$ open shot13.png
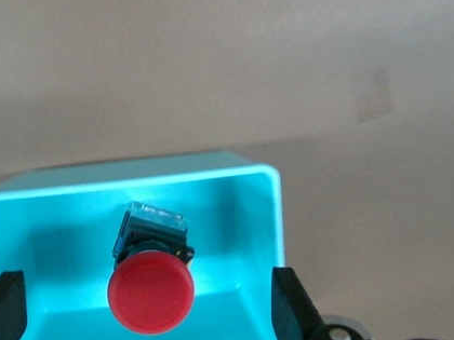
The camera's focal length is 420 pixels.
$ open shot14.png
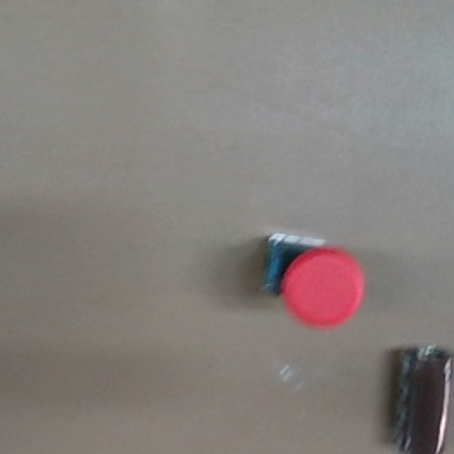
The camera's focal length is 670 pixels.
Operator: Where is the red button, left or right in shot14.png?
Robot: right
